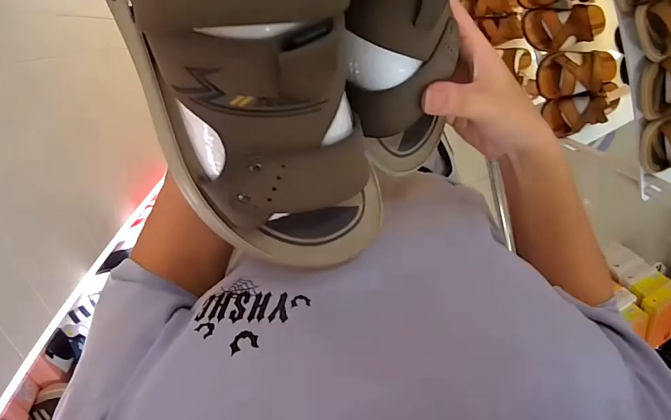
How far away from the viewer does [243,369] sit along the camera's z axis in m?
0.210

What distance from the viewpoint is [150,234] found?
1.006 ft

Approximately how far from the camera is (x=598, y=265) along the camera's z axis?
1.099 ft

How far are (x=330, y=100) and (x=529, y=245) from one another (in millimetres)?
259

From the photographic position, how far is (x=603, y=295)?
1.099 ft

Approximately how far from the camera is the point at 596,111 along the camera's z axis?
85.7 centimetres

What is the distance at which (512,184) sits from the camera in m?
0.329

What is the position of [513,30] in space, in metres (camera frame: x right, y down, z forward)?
(0.642, -0.612, 1.278)

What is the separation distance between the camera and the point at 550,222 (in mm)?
324

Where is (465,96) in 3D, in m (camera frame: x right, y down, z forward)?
(0.084, -0.070, 0.250)

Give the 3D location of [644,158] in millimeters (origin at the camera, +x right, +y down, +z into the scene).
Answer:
(570, -69, 607)

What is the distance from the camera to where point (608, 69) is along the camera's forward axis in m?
0.843

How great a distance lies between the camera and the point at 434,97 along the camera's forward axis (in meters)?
0.238

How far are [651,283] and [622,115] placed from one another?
1.152m
